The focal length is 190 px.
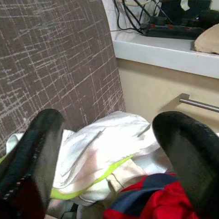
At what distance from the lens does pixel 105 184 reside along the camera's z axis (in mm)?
190

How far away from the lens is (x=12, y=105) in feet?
0.611

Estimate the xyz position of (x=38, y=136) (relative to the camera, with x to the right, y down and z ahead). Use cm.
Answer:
(-2.8, 1.0, 6.9)

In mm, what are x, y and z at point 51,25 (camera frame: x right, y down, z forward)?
(-75, -108, 232)

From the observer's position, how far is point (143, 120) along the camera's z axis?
10.54 inches

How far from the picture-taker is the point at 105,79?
0.331m

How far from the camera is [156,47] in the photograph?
0.379 meters

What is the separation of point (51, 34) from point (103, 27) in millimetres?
128

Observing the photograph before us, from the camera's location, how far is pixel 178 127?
0.273 ft

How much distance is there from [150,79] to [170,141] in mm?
354

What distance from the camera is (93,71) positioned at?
0.983ft

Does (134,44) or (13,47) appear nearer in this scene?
(13,47)

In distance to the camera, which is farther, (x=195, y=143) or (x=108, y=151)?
(x=108, y=151)

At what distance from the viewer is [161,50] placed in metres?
0.377

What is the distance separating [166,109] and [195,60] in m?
0.127

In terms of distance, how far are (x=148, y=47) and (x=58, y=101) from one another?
9.42 inches

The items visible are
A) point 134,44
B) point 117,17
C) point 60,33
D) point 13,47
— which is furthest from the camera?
point 117,17

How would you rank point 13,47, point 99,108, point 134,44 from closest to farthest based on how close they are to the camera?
point 13,47 → point 99,108 → point 134,44

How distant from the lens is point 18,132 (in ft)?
0.629

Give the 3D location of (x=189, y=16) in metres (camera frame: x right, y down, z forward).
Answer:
(0.257, -0.302, 0.611)

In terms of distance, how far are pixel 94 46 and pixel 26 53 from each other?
0.129 m

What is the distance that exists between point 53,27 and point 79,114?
124mm
